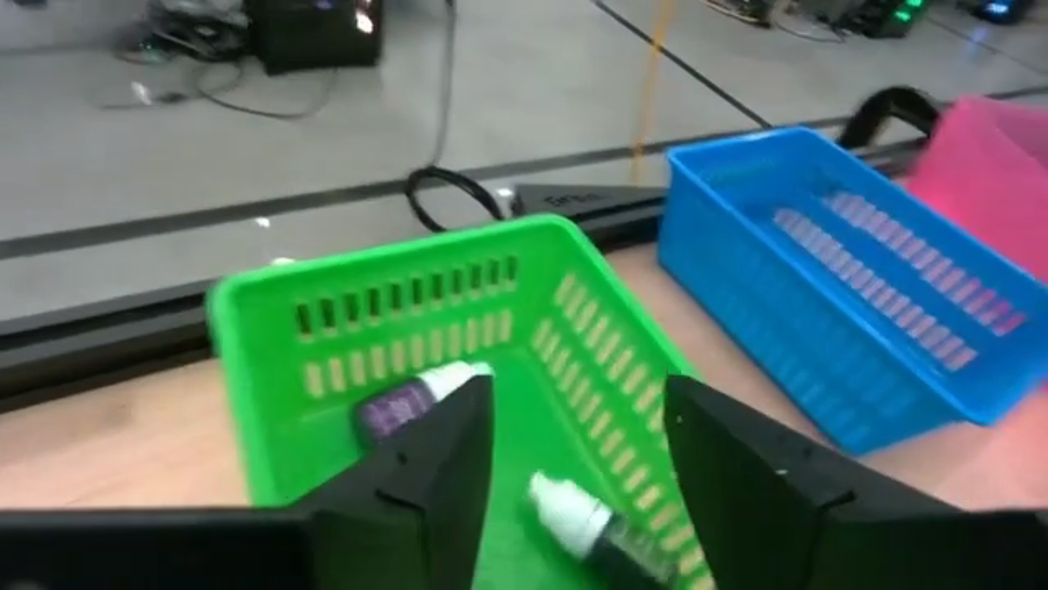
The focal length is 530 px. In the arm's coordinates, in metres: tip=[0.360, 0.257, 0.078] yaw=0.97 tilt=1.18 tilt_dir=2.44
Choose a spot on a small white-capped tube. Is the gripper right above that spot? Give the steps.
Small white-capped tube: at (577, 512)
Where the gripper would land: (504, 542)
Error right in the picture ≈ 0.018 m
Error up in the picture ≈ 0.004 m
Picture right, in the arm's axes = (cos(yaw), sin(yaw)) = (cos(0.97), sin(0.97)) = (0.565, 0.825)
Picture up, in the arm's axes = (-sin(yaw), cos(yaw)) = (-0.825, 0.565)
Move = error right · picture right + error up · picture up = 0.018 · (0.565, 0.825) + 0.004 · (-0.825, 0.565) = (0.007, 0.017) m
Target = tip + move = (0.360, 0.257) + (0.007, 0.017) = (0.367, 0.274) m
Length of the move = √(0.007² + 0.017²) = 0.018 m
Lined up (within 0.02 m)? 0.018 < 0.02, so yes
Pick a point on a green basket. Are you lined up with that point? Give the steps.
Green basket: at (428, 343)
Where the gripper would land: (504, 542)
Error right in the picture ≈ -0.033 m
Error up in the picture ≈ 0.056 m
Picture right, in the arm's axes = (cos(yaw), sin(yaw)) = (cos(0.97), sin(0.97)) = (0.565, 0.825)
Picture up, in the arm's axes = (-sin(yaw), cos(yaw)) = (-0.825, 0.565)
Move = error right · picture right + error up · picture up = -0.033 · (0.565, 0.825) + 0.056 · (-0.825, 0.565) = (-0.065, 0.004) m
Target = tip + move = (0.360, 0.257) + (-0.065, 0.004) = (0.295, 0.261) m
Length of the move = √((-0.065)² + 0.004²) = 0.065 m
Lined up (within 0.02 m)? 0.065 ≥ 0.02, so no
